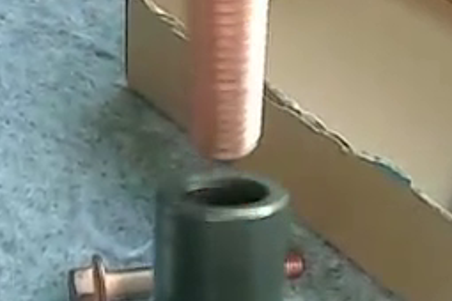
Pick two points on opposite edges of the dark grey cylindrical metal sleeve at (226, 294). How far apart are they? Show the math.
True size ~ 1.6 cm
Endpoints: (157, 289), (282, 298)
Size in pixels = sqrt((282 - 157)**2 + (298 - 289)**2) = 125 px
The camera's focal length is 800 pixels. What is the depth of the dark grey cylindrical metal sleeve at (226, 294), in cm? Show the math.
Distance = focal length * true size / size in pixels = 800 * 1.6 / 125 = 10.2 cm
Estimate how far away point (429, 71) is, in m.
0.334
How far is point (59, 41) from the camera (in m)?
0.315
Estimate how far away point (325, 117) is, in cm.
30.8
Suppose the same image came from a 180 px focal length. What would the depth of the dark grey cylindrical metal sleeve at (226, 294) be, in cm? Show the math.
Distance = focal length * true size / size in pixels = 180 * 1.6 / 125 = 2.3 cm
